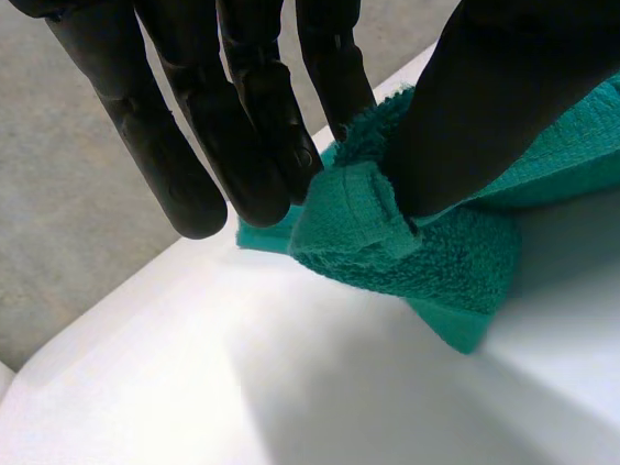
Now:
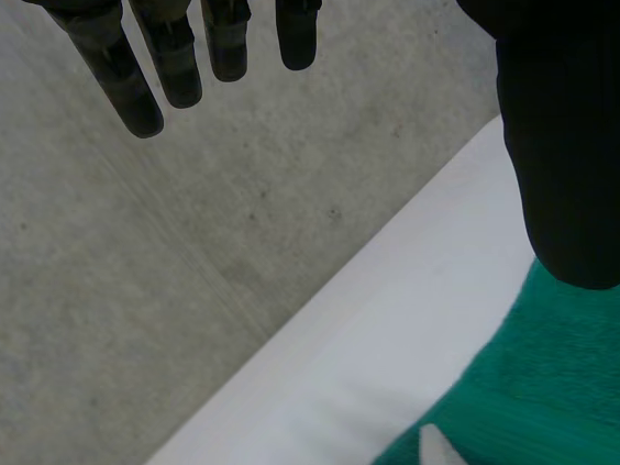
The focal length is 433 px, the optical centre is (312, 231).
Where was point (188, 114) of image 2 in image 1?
out of view
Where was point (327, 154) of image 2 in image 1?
out of view
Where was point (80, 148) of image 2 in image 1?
out of view
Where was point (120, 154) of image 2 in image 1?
out of view
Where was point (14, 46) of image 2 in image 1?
out of view
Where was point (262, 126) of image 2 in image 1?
out of view
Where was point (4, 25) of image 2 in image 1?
out of view
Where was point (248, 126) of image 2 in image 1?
out of view
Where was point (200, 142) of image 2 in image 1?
out of view
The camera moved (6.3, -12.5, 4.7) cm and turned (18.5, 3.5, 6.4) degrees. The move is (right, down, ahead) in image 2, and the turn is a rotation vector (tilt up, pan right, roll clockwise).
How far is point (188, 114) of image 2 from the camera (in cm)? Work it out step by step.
In image 1: out of view, so can't triangulate
Depth ≈ 61.8 cm
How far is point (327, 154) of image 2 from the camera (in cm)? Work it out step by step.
In image 1: out of view, so can't triangulate
Depth ≈ 70.7 cm
